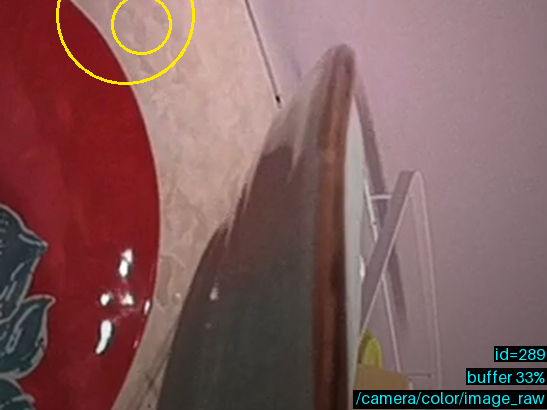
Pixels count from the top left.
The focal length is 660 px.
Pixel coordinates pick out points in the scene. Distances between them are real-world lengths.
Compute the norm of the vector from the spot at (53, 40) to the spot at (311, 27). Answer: Between the spot at (53, 40) and the spot at (311, 27), the distance is 27.9 cm.
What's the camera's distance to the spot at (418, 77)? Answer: From the viewpoint of this photo, the spot at (418, 77) is 48.8 cm away.
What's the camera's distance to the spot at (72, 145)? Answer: The range from the camera to the spot at (72, 145) is 26.8 cm.
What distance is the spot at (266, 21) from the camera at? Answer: The distance between the lens and the spot at (266, 21) is 48.5 cm.
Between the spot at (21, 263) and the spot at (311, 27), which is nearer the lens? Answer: Of the spot at (311, 27) and the spot at (21, 263), the shallower in depth is the spot at (21, 263).
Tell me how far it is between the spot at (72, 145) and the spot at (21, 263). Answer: The distance from the spot at (72, 145) to the spot at (21, 263) is 5.4 cm.
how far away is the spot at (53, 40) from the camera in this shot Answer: From the lens, the spot at (53, 40) is about 24.5 cm away.
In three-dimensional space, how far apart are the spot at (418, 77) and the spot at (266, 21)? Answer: The distance separating the spot at (418, 77) and the spot at (266, 21) is roughly 12.0 cm.
